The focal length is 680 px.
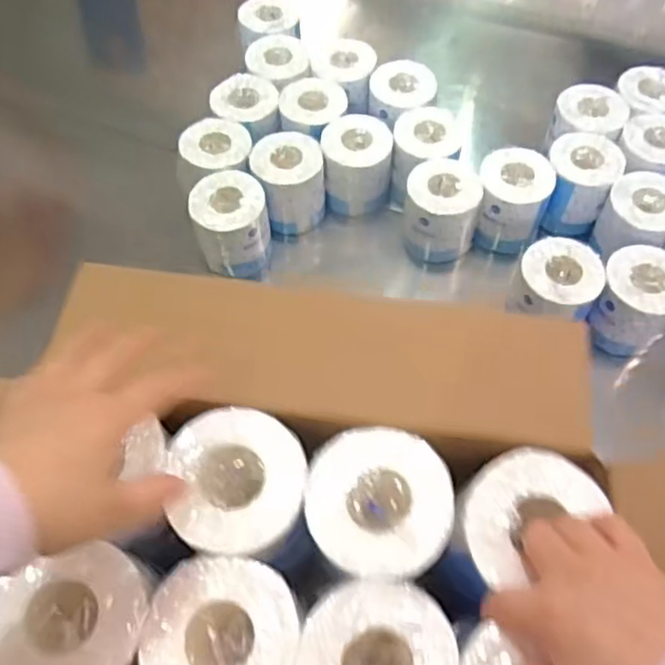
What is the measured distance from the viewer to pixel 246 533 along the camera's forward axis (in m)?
0.45

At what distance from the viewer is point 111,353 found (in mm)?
383

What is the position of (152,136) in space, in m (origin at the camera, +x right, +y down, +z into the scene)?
(-0.320, -0.349, 1.207)

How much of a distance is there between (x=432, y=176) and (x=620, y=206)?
0.24 m

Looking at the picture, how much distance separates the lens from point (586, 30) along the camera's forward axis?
1406 millimetres

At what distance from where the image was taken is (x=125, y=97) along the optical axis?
4.009 ft

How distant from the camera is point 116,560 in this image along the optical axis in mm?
439

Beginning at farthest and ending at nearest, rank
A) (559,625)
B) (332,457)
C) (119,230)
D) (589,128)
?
1. (119,230)
2. (589,128)
3. (332,457)
4. (559,625)

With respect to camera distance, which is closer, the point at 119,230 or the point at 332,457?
the point at 332,457

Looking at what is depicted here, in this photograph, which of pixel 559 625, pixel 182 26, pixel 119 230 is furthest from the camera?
pixel 182 26

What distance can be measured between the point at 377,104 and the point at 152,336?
70.4 centimetres

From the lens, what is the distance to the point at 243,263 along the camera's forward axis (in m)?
0.93

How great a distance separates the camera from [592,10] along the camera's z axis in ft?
4.52

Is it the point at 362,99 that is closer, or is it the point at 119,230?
the point at 362,99

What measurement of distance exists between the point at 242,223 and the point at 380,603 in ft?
1.86

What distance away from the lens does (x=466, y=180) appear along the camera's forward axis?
0.92 m

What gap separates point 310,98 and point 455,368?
0.61 metres

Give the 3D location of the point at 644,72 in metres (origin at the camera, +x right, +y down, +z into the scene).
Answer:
(0.463, -0.386, 1.005)

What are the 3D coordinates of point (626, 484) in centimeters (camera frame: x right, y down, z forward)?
(42.0, 21.8, 96.9)

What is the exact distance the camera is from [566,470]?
0.45 m

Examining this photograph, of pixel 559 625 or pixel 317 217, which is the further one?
pixel 317 217

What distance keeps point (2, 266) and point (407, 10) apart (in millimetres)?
1013

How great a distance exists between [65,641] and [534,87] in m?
1.44
